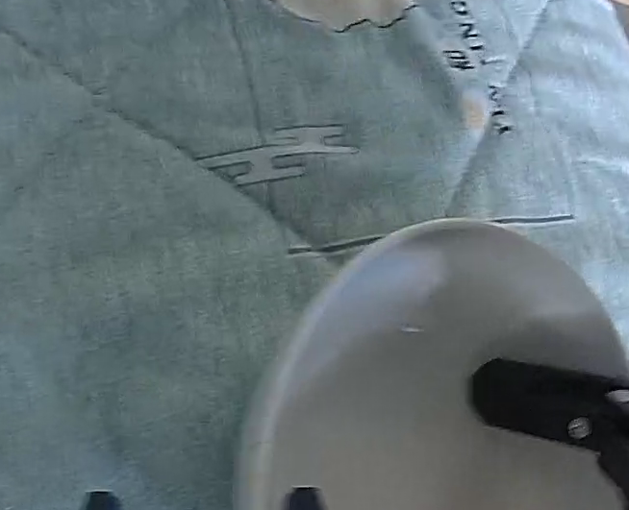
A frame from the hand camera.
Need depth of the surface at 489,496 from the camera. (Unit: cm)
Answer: 14.5
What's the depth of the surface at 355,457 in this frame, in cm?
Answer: 13.2
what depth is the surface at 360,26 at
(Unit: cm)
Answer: 16.9
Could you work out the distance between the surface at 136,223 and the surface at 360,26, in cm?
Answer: 9.3
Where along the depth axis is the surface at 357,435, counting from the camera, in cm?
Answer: 13.2
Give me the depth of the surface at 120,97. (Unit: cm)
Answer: 13.2
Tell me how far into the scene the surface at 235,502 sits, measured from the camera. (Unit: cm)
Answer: 11.9
